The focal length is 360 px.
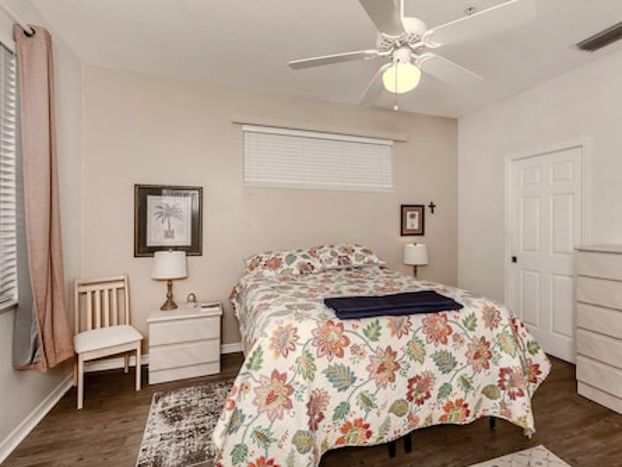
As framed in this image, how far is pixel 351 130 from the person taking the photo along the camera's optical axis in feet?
12.9

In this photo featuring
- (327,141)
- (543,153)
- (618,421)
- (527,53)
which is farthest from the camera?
(327,141)

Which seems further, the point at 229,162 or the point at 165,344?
the point at 229,162

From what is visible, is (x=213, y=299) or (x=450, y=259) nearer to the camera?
(x=213, y=299)

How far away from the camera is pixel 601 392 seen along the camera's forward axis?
2333 mm

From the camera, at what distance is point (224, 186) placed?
3.65m

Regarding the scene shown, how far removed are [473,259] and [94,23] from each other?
165 inches

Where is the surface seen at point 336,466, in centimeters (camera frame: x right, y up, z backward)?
(14, -120, -191)

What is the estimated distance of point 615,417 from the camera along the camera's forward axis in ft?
7.19

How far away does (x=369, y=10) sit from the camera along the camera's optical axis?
152 centimetres

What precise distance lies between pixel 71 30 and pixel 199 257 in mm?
2000

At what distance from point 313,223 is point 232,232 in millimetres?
838

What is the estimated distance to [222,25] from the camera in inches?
99.4

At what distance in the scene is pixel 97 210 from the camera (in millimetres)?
3356

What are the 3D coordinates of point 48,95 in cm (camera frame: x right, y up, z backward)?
(-160, 86, -237)

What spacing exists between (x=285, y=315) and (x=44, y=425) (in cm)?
180

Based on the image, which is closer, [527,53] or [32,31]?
[32,31]

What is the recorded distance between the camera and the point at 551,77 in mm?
3085

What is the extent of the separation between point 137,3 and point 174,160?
1.40 m

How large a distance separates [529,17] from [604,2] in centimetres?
108

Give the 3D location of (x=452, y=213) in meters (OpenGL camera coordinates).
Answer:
(1.82, 0.27, -4.43)

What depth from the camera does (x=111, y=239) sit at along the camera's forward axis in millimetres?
3390

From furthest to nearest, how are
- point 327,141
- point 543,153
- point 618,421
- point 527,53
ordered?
1. point 327,141
2. point 543,153
3. point 527,53
4. point 618,421
